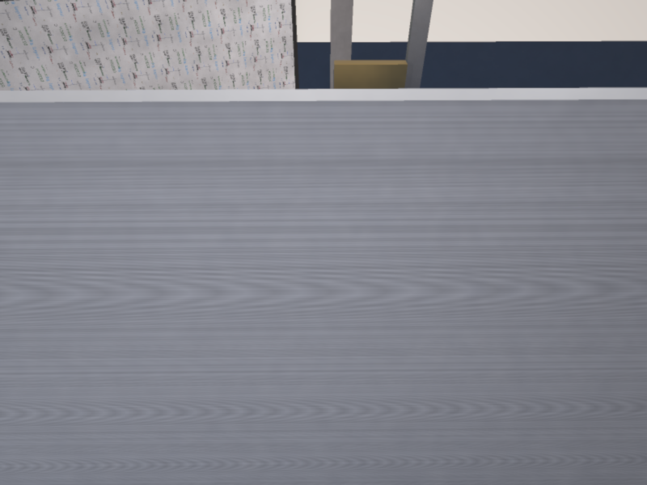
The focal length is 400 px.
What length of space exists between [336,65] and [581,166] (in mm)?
1865

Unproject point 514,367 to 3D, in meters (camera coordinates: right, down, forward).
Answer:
(0.217, 0.142, 0.449)

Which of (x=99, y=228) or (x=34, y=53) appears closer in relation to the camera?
(x=99, y=228)

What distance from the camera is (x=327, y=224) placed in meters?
0.311

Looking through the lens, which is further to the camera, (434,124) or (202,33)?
(202,33)

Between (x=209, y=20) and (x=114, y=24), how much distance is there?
15.2cm

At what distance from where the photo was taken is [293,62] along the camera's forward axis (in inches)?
31.16

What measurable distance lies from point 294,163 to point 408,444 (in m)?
0.492

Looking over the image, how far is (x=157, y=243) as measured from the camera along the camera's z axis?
323 millimetres

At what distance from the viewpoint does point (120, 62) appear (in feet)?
2.195

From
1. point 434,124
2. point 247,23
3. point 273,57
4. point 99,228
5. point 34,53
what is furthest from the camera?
point 273,57

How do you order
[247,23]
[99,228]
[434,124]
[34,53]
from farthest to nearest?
[247,23] → [34,53] → [99,228] → [434,124]

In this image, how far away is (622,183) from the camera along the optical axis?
0.945 feet

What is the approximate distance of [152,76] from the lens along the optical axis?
0.702 metres

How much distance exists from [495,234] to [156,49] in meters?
0.644

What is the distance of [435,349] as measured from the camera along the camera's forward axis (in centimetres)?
42.5

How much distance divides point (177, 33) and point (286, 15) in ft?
0.655

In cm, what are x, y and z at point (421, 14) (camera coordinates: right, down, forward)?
(46.1, -107.1, 186.0)

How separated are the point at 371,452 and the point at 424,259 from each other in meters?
0.404

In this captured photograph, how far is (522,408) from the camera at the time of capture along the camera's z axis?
514 millimetres

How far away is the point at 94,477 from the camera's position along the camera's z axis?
0.660 m

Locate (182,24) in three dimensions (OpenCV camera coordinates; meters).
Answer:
(-0.240, -0.370, 0.674)
